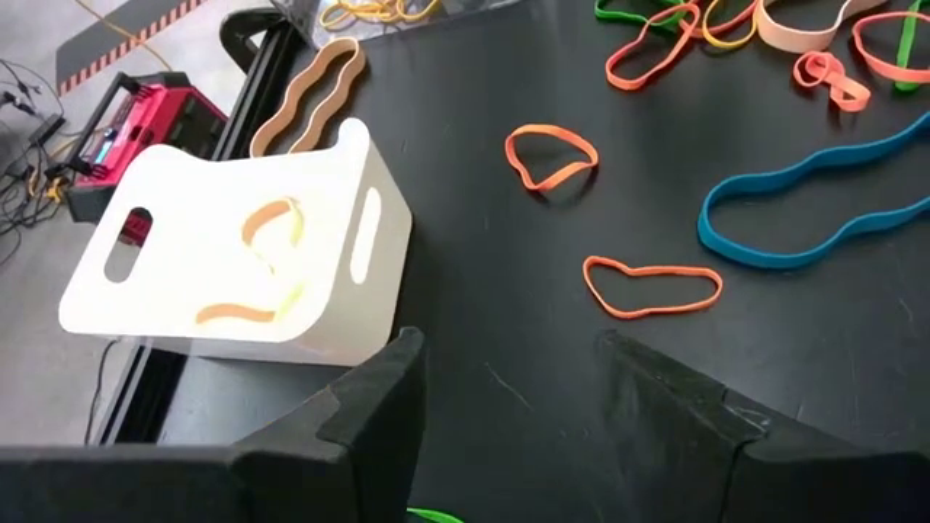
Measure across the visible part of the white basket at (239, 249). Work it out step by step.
Real span ≈ 21.0 cm
Edges: (97, 224), (407, 245)
Span in the image = √((407 - 97)² + (245 - 224)²) = 311 px
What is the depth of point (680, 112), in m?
0.306
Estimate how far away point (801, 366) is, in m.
0.225
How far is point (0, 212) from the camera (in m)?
2.150
